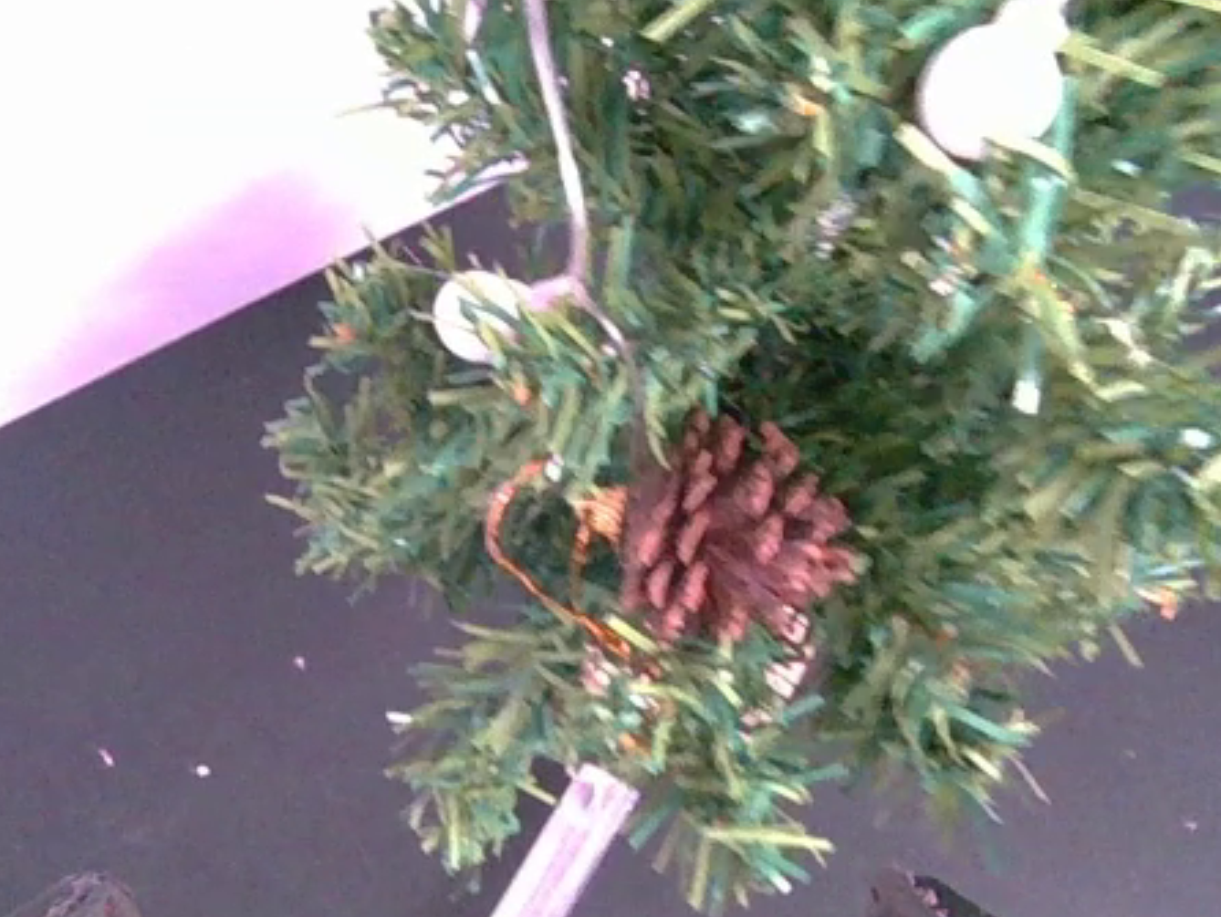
The camera sees the pine cone at a depth of seven inches.
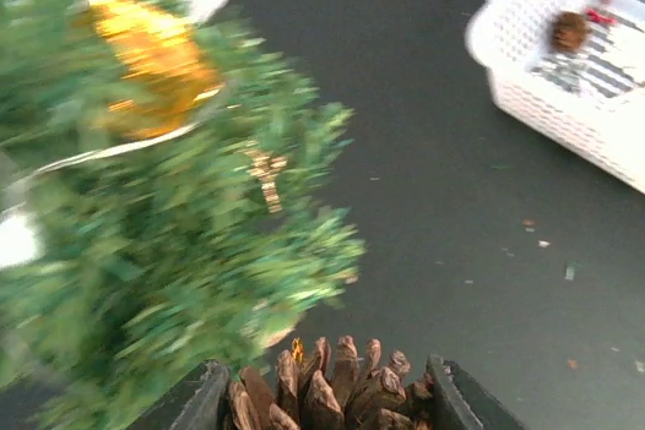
The camera sees the tree at a depth of seven inches.
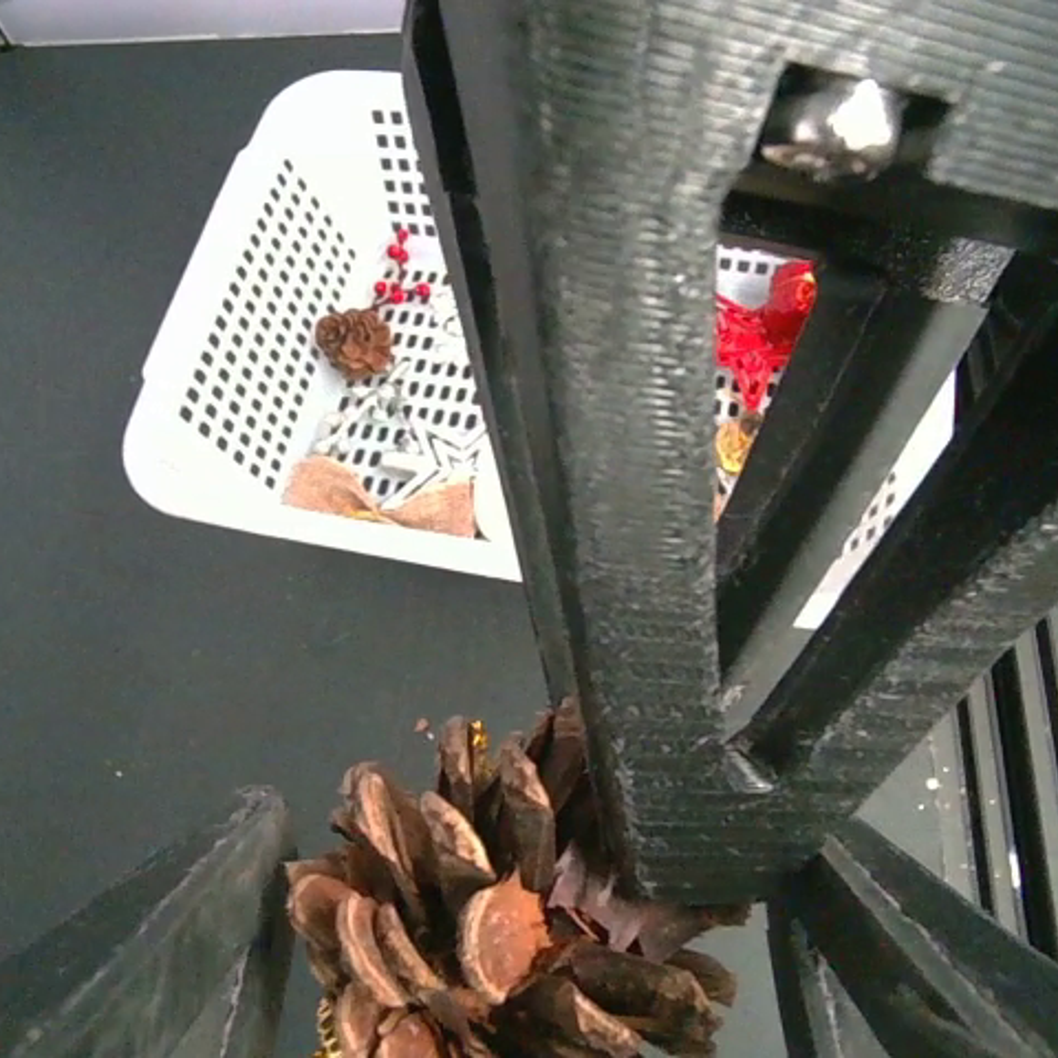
The camera sees the pine cone near (358, 342) at a depth of nineteen inches.
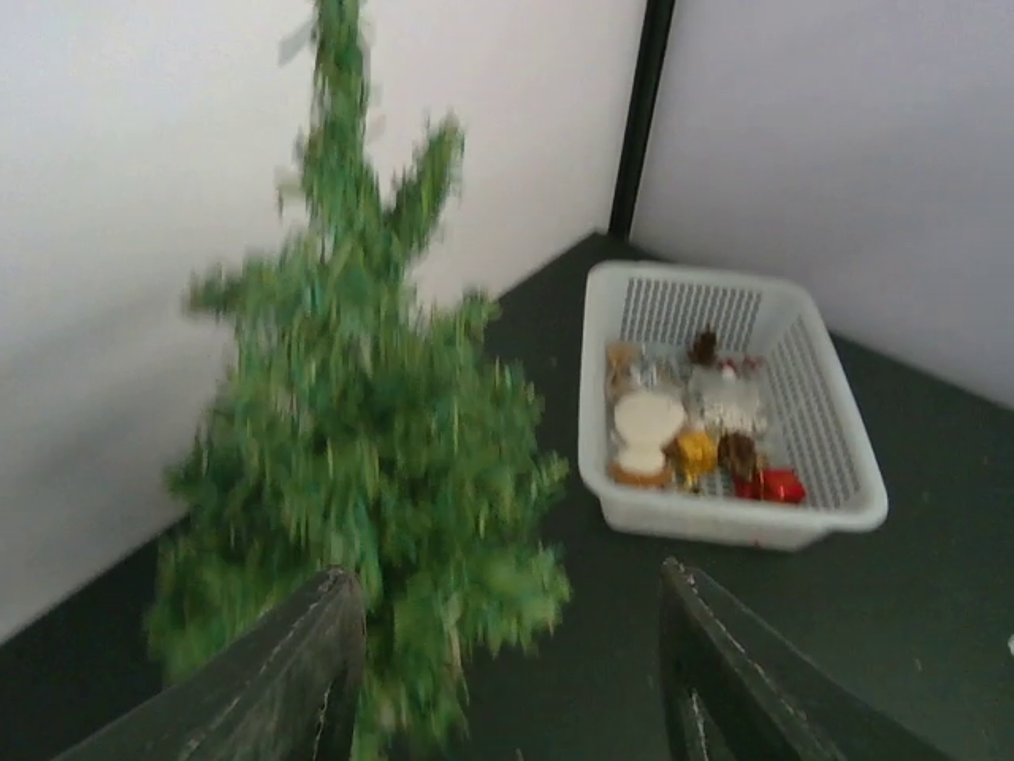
The camera sees the white basket at a depth of thirty inches.
